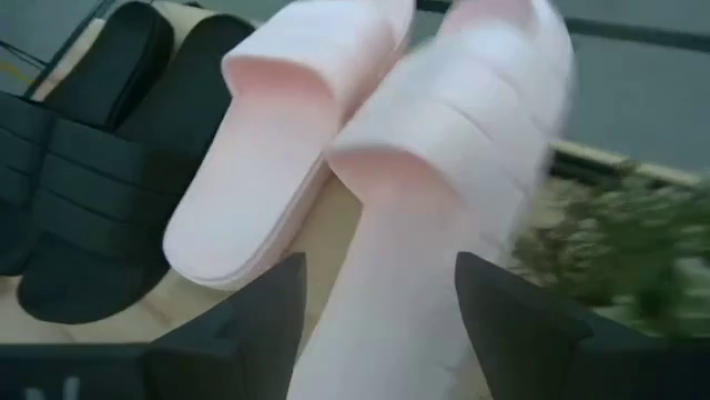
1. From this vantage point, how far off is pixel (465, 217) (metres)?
I'd estimate 0.166 metres.
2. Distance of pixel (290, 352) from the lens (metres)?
The depth is 0.085 metres.
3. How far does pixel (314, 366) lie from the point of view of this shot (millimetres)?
The camera is 168 millimetres from pixel (314, 366).
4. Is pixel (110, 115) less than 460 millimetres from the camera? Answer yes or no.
Yes.
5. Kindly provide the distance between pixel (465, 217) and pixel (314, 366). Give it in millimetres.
Just about 98 millimetres.
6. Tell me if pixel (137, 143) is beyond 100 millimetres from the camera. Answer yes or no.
Yes.
